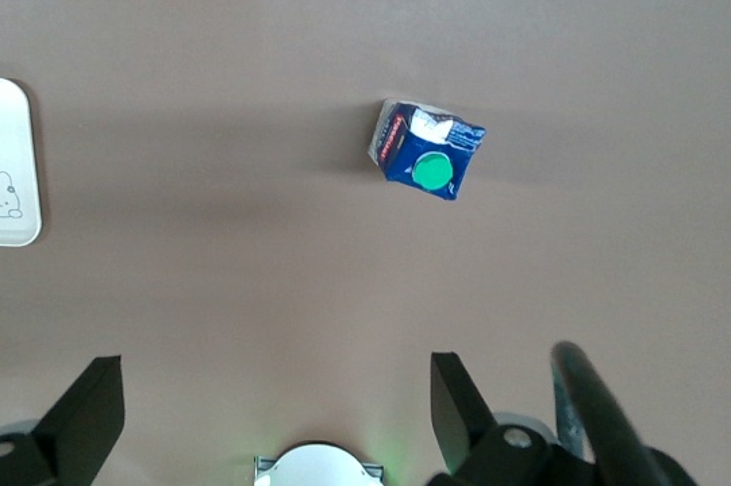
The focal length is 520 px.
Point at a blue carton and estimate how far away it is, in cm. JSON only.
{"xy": [423, 146], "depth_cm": 43.7}
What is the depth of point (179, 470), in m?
0.773
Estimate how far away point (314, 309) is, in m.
0.698
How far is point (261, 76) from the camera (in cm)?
62.9
